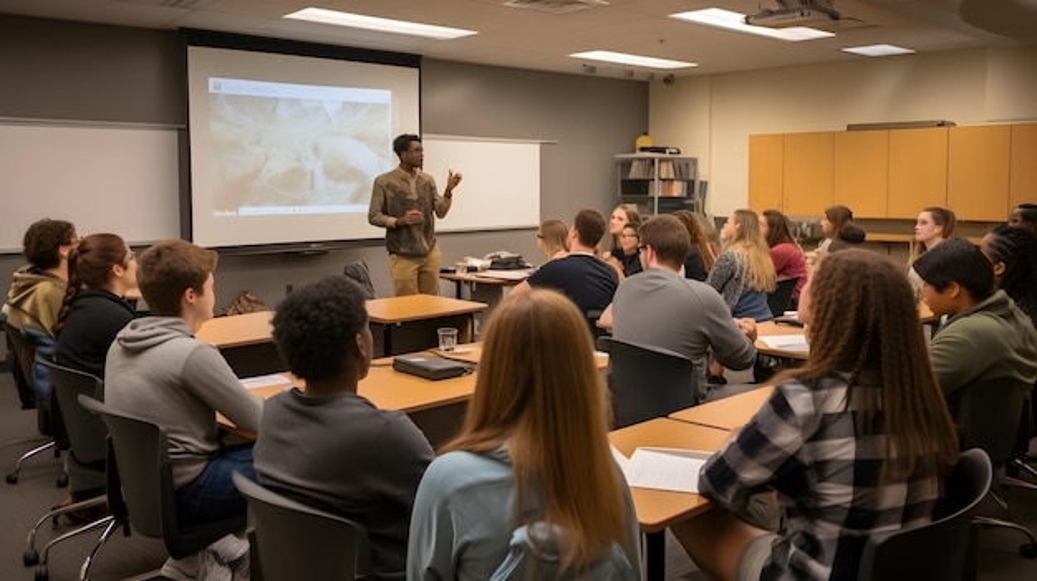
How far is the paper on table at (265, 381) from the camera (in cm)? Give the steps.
Edges: (241, 384), (289, 378)
True size ≈ 18.8 cm
Size in pixels = sqrt((289 - 241)^2 + (384 - 378)^2) = 48 px
Focal length ≈ 880 px
Distance from the camera = focal length * true size / size in pixels = 880 * 18.8 / 48 = 344.7 cm
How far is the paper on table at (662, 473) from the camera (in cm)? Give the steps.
Edges: (612, 448), (709, 456)
True size ≈ 25.4 cm
Size in pixels = sqrt((709 - 612)^2 + (456 - 448)^2) = 97 px
Distance from the camera = focal length * true size / size in pixels = 880 * 25.4 / 97 = 230.4 cm
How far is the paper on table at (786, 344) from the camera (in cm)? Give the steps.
Edges: (759, 341), (806, 341)
True size ≈ 22.1 cm
Size in pixels = 806 - 759 = 47 px
Distance from the camera = focal length * true size / size in pixels = 880 * 22.1 / 47 = 413.8 cm
